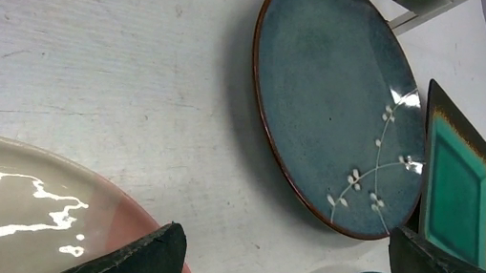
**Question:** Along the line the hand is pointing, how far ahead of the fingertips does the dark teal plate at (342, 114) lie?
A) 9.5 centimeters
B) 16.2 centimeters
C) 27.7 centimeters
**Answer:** B

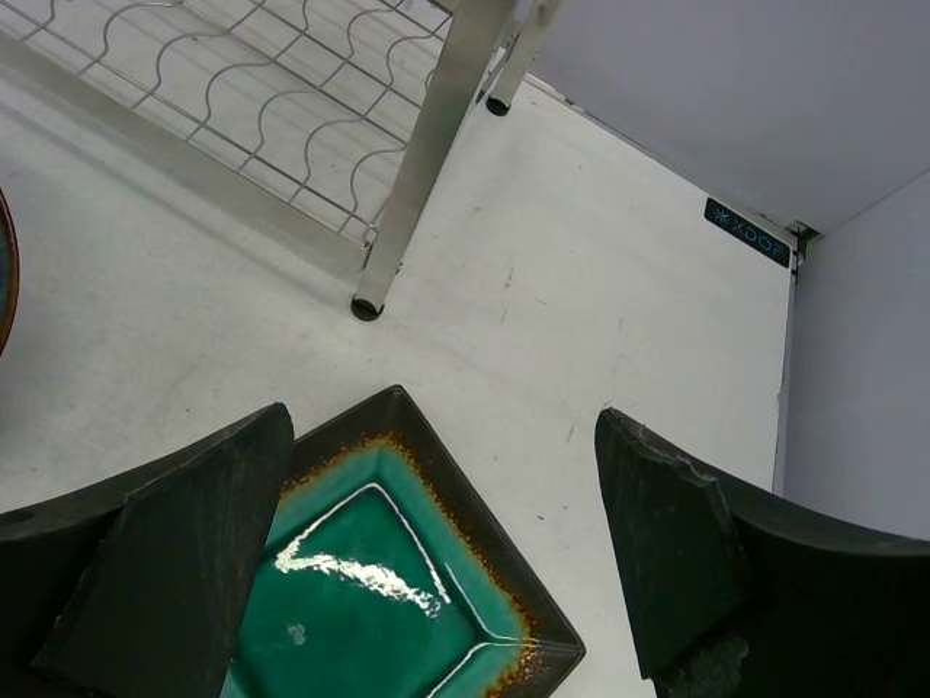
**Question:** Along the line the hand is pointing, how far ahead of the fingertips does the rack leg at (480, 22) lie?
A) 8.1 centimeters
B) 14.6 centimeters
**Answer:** B

